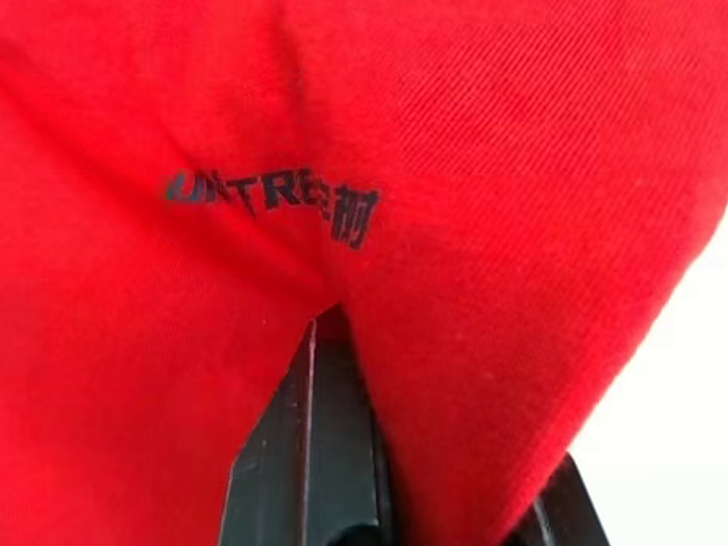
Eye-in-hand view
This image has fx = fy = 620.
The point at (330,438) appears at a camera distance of 6.2 centimetres.
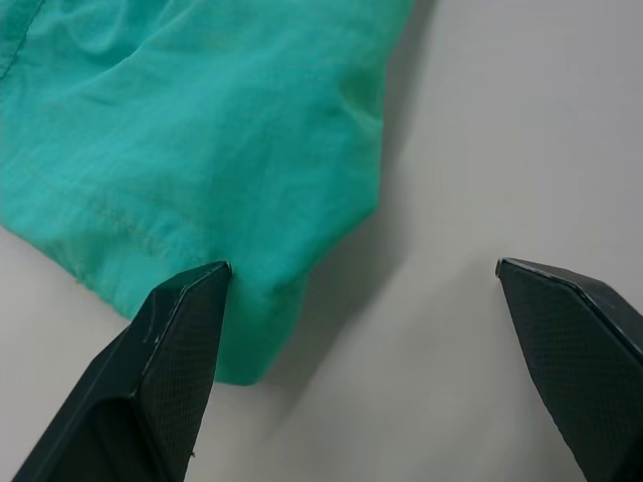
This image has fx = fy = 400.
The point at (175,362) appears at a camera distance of 6.7 centimetres.
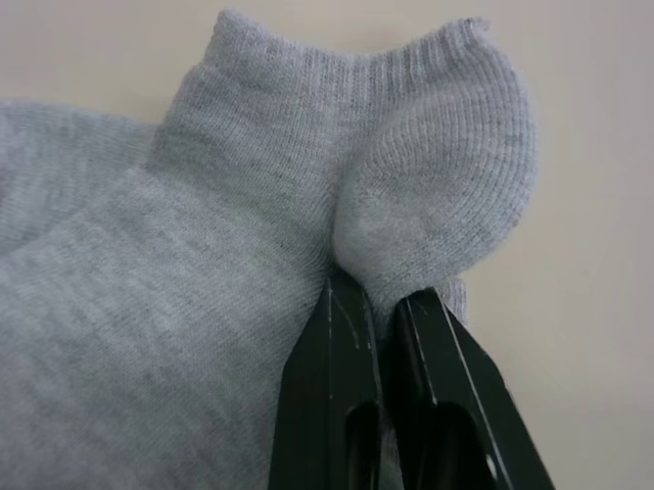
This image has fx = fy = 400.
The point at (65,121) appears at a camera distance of 10.2 centimetres.
